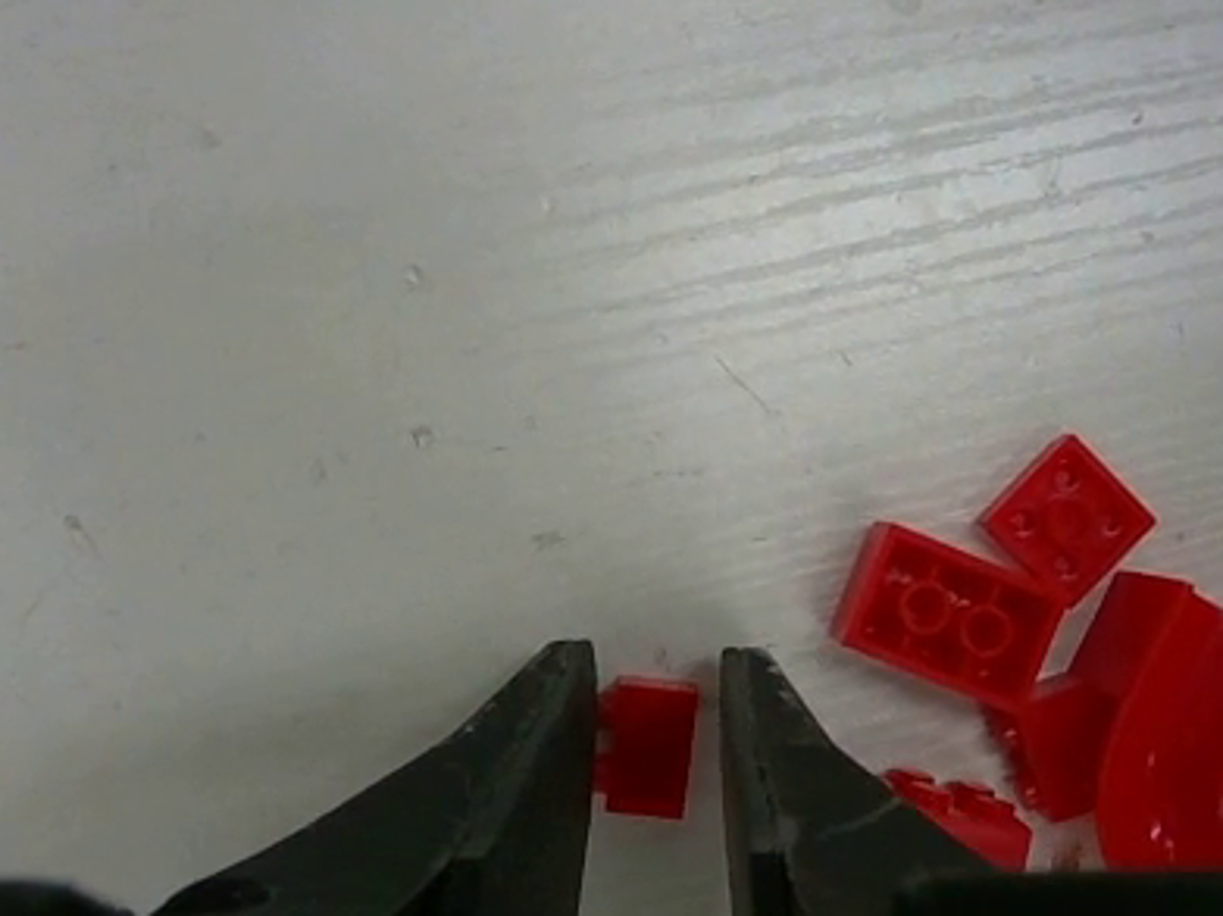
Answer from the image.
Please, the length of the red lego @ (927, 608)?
2.6 centimeters.
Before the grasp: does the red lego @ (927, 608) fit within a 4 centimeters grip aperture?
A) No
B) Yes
B
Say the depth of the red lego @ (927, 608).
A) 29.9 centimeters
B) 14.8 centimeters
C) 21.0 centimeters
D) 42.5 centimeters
B
